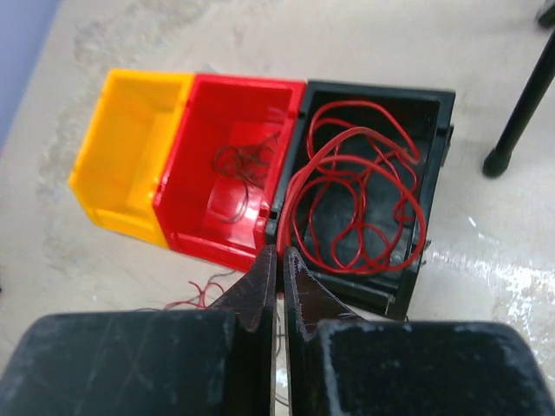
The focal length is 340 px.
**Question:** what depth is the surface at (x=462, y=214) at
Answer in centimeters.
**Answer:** 30.4 centimeters.

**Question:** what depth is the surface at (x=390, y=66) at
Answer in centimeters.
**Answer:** 35.7 centimeters.

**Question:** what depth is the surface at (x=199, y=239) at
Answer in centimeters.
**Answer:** 33.7 centimeters.

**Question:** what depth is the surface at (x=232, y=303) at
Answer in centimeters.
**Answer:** 8.3 centimeters.

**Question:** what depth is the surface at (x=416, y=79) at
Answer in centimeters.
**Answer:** 34.5 centimeters.

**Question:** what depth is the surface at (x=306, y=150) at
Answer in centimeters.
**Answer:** 29.4 centimeters.

